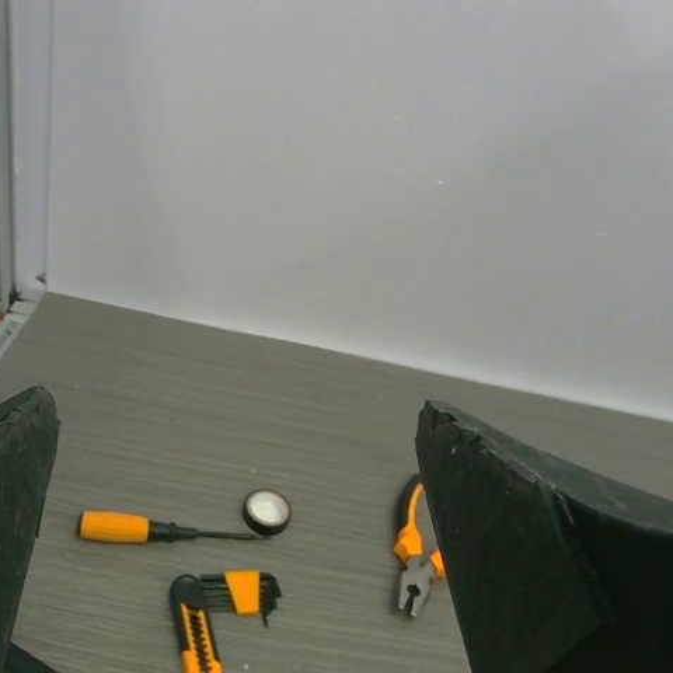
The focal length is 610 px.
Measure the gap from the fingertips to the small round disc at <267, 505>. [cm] The fingertips are 40.6 cm from the small round disc at <267, 505>.
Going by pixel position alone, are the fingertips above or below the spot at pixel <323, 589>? The fingertips appear above the spot at pixel <323, 589> in the photo.
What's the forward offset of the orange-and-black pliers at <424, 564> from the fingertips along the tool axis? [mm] 101 mm or so.
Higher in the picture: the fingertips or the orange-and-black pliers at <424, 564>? In the picture, the fingertips appear higher than the orange-and-black pliers at <424, 564>.
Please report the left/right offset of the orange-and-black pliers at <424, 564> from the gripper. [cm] Close to 15.3 cm right.
